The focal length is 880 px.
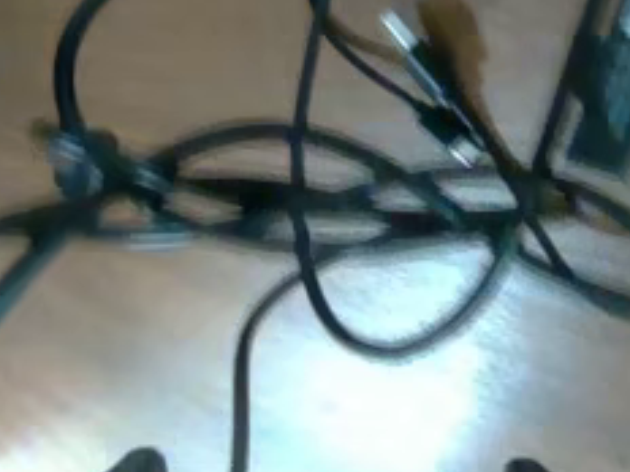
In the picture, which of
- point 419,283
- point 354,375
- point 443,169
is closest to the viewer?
point 443,169

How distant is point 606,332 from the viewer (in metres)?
0.27

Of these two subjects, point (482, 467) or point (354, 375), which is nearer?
point (482, 467)

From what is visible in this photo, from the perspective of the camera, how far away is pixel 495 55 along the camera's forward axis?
26.2 cm

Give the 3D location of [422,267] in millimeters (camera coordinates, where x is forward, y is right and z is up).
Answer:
(317, 39, -11)

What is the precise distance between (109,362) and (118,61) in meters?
0.20

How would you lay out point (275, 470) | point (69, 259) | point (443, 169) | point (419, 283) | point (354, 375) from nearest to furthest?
point (443, 169)
point (419, 283)
point (354, 375)
point (275, 470)
point (69, 259)

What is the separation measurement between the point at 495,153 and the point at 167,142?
192 mm

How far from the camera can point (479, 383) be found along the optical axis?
0.32 m

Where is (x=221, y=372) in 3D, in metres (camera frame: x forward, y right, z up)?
(0.451, -0.047, -0.068)

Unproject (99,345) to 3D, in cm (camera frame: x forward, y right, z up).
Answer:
(55.1, -13.2, -6.7)

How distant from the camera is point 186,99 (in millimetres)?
391

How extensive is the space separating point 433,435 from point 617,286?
115 mm

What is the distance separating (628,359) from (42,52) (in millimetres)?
351

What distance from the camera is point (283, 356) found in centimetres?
40.3

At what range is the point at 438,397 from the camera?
335 millimetres

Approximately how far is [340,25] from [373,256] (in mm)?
87

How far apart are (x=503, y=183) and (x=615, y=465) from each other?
0.319 feet

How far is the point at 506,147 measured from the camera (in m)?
0.27

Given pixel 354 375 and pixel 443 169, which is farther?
pixel 354 375

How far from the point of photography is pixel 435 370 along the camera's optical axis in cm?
33.1

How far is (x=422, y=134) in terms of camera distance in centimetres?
29.4

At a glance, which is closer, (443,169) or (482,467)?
(443,169)
